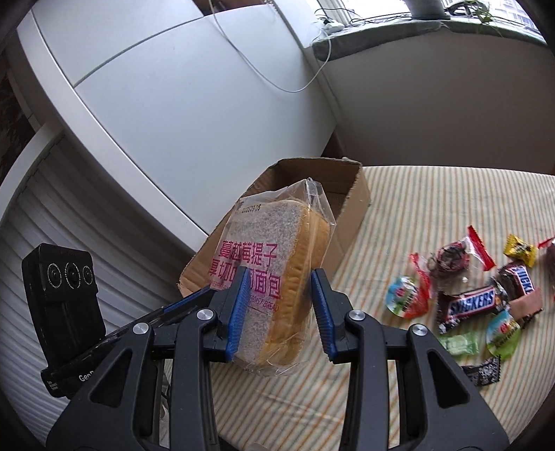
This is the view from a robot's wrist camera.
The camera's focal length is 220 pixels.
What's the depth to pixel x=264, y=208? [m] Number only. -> 0.130
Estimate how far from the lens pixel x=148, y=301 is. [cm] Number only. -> 41.1
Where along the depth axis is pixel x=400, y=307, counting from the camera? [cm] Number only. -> 17.0
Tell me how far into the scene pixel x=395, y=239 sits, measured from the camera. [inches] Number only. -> 9.1
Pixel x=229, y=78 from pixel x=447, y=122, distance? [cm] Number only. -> 65.3
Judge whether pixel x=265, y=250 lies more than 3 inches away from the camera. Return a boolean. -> True
